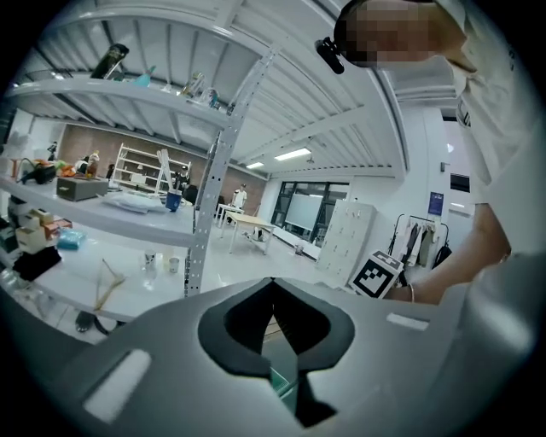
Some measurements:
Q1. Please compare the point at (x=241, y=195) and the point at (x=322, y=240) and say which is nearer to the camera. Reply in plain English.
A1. Of the point at (x=241, y=195) and the point at (x=322, y=240), the lower depth value goes to the point at (x=322, y=240).

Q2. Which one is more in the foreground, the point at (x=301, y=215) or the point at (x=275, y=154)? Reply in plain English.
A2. Of the point at (x=301, y=215) and the point at (x=275, y=154), nearest the camera position is the point at (x=275, y=154).

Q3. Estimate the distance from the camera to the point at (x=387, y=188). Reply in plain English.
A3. From the viewpoint of this photo, the point at (x=387, y=188) is 2.43m away.

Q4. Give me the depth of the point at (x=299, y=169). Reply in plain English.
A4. The picture puts the point at (x=299, y=169) at a depth of 4.71m.

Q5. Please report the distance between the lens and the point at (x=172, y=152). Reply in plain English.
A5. The camera sees the point at (x=172, y=152) at a depth of 4.11m.

